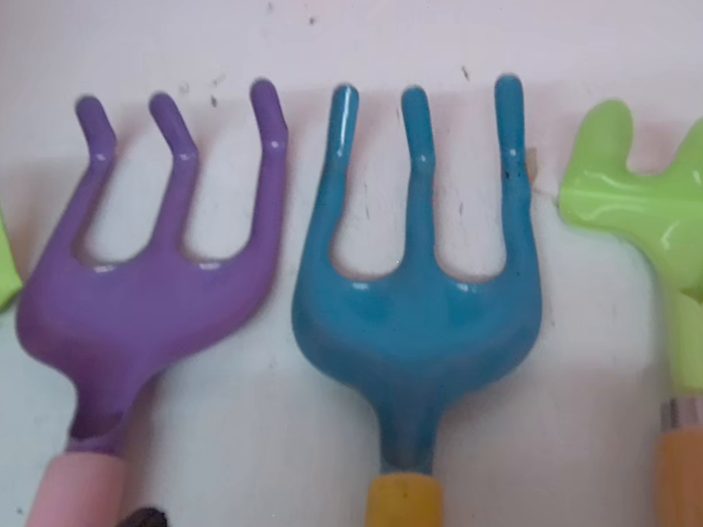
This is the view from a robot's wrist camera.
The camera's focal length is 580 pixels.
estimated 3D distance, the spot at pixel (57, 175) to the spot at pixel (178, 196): 4.7 cm
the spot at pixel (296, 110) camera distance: 21.9 cm
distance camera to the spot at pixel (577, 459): 14.3 cm
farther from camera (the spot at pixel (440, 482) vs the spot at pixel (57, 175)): the spot at pixel (57, 175)
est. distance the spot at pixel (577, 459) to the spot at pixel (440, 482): 3.5 cm
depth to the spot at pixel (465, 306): 16.2 cm
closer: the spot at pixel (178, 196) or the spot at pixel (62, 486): the spot at pixel (62, 486)
